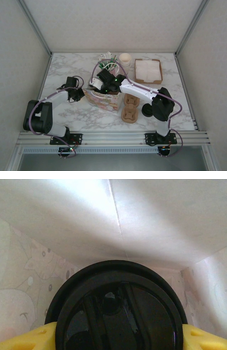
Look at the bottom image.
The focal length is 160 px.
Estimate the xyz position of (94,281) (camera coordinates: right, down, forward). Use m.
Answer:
(-0.010, 0.009, 0.086)

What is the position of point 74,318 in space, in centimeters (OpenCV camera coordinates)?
(-2.0, 2.8, 8.5)

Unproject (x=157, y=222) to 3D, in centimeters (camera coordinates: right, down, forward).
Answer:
(2.2, -2.1, 8.2)

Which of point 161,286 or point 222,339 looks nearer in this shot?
point 222,339

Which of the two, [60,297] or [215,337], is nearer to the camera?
[215,337]

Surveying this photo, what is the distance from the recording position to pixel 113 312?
0.09m

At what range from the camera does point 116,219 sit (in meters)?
0.08

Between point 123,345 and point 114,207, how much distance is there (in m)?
0.07

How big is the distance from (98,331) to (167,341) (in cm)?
3.6

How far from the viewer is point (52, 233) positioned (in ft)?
0.30

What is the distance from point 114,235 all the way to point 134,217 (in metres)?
0.02

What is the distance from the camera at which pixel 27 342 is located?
0.07m

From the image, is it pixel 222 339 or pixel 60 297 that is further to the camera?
pixel 60 297

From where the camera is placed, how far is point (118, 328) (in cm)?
8.5

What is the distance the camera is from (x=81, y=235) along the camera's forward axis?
0.09 metres

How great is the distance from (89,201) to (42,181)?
19 mm

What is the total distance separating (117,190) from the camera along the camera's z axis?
2.55 inches

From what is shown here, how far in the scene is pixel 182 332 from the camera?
8.2 cm

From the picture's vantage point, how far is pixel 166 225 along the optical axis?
0.272ft

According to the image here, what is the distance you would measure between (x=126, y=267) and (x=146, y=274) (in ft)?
0.04

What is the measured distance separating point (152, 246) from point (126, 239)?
2.0 centimetres
